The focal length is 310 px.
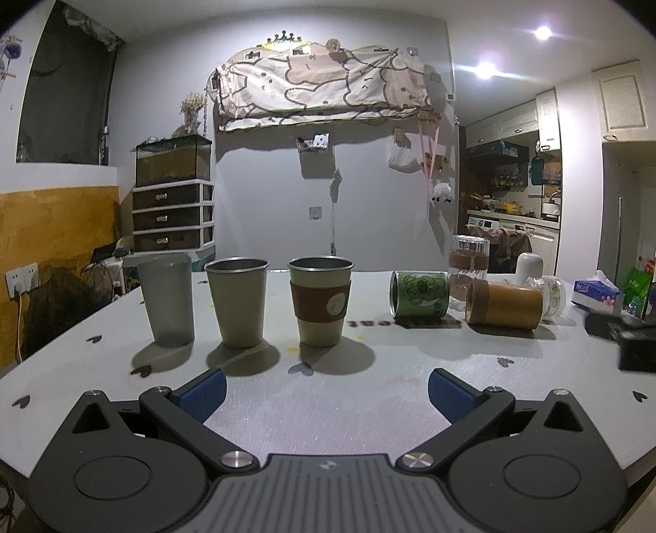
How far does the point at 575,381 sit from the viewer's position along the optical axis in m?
0.27

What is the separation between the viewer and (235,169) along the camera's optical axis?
123.2 cm

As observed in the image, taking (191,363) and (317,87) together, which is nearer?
(191,363)

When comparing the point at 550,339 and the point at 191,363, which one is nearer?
the point at 191,363

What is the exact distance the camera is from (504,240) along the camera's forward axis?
1.30 meters

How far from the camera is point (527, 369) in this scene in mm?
310

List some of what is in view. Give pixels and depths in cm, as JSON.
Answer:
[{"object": "brown bamboo-like cup", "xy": [505, 303], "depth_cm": 40.1}, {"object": "green printed cup", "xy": [418, 294], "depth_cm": 43.9}, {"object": "white table", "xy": [328, 410], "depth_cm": 26.5}, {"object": "brown sleeve", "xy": [321, 300], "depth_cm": 35.4}]

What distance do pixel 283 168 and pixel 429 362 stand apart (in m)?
1.15

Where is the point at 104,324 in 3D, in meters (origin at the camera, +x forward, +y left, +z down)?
(0.429, 0.385, 0.043)

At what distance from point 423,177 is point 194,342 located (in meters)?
1.22

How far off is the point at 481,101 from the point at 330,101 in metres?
1.88

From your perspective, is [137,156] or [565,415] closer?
[565,415]

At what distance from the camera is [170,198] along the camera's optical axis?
41.51 inches

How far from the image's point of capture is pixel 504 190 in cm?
297.6

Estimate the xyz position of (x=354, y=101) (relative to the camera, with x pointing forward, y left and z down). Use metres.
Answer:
(1.114, -0.119, -0.852)

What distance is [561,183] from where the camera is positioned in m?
1.57

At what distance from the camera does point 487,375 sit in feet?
1.00

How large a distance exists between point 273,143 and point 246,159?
137 millimetres
